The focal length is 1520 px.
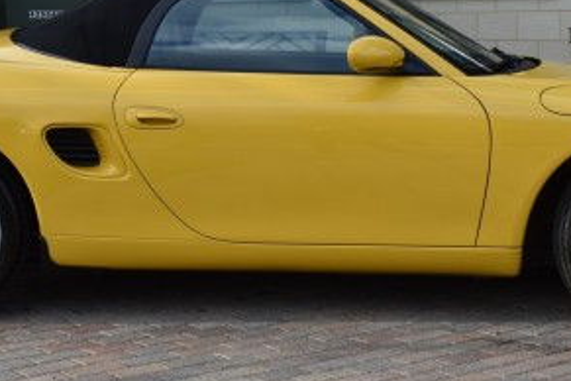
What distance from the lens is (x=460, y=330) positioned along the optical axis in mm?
6176

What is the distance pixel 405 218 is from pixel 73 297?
1.64m

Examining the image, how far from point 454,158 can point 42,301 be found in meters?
1.98

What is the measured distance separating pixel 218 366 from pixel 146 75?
4.44ft

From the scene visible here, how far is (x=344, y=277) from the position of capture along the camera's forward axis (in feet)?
23.8

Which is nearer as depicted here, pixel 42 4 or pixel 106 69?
pixel 106 69

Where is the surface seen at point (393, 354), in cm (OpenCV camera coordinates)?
(41, 62, 577)

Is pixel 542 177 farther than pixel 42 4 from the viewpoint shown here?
No

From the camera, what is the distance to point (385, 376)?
5445 mm

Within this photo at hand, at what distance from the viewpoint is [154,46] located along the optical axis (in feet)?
20.8

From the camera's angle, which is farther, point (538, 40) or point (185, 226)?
point (538, 40)

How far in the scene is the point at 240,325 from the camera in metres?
6.27

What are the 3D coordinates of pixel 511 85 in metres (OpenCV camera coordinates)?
(0.93, -0.43, 6.26)

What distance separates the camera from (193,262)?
20.6 ft

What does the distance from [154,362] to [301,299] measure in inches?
50.1

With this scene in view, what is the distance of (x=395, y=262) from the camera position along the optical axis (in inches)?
245

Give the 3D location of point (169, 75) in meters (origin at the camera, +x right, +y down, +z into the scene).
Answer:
(-0.48, -0.48, 6.27)

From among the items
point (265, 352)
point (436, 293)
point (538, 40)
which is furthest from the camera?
point (538, 40)

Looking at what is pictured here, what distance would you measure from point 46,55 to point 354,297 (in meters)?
1.73

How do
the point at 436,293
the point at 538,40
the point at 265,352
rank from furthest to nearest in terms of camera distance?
the point at 538,40
the point at 436,293
the point at 265,352

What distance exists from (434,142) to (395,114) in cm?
19

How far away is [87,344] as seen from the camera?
5.94m

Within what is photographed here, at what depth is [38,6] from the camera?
13563 millimetres
